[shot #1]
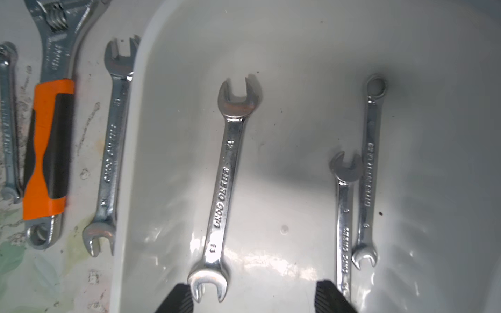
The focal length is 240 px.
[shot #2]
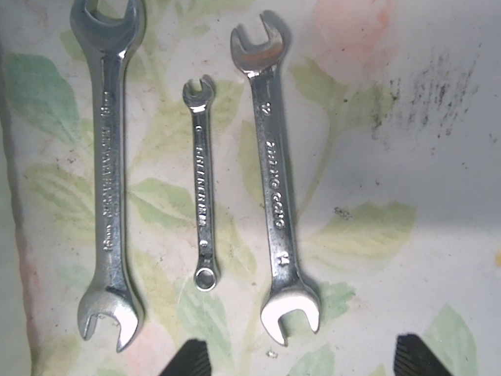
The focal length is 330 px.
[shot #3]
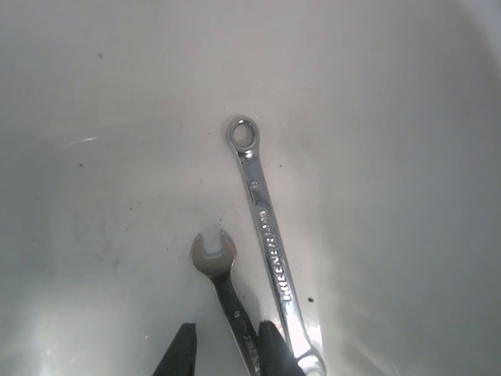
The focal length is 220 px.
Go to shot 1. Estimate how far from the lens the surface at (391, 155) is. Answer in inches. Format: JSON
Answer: {"answer_in": 6.2}
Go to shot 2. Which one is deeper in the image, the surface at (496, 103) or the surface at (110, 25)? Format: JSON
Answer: {"answer": "surface at (110, 25)"}
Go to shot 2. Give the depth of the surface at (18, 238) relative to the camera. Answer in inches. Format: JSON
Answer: {"answer_in": 7.7}
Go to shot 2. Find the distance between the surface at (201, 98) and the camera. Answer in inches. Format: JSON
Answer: {"answer_in": 6.5}
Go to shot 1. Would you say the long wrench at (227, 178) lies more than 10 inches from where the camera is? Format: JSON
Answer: {"answer": false}
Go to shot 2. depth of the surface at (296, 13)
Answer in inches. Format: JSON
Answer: {"answer_in": 6.1}
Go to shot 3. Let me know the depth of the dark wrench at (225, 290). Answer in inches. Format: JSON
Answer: {"answer_in": 3.6}
